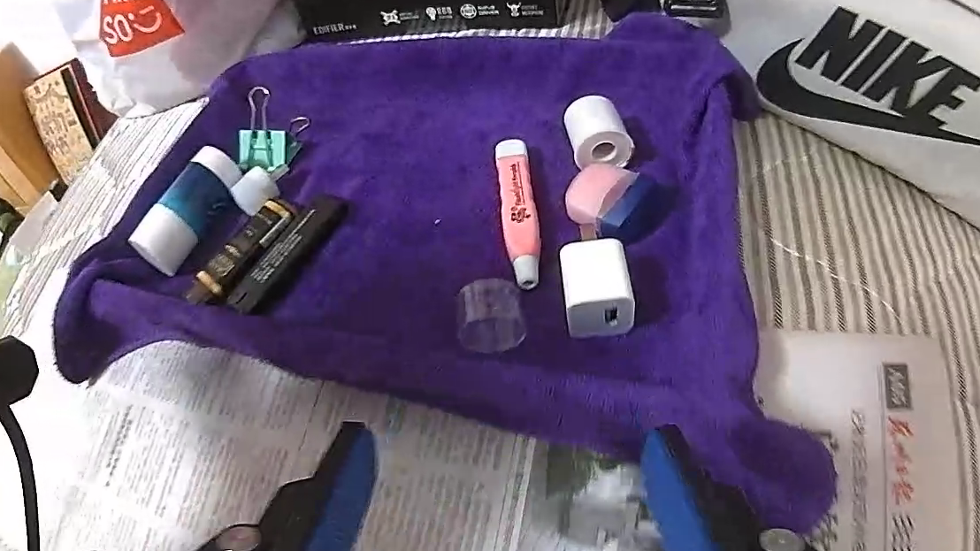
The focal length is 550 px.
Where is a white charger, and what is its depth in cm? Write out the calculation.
Pixel: (598, 287)
Edges: (592, 239), (603, 337)
Apparent span = sqrt((603 - 592)^2 + (337 - 239)^2) = 99 px
Actual span ≈ 3.9 cm
Depth = focal length * actual span / apparent span = 550 * 3.9 / 99 = 21.7 cm
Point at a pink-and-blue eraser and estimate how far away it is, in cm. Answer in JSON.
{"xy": [612, 198], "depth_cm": 23.3}
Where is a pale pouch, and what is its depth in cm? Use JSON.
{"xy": [914, 3], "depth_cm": 17.1}
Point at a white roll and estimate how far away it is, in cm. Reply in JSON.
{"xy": [595, 128], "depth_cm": 24.8}
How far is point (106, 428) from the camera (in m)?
0.23
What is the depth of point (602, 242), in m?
0.21
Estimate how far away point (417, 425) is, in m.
0.21
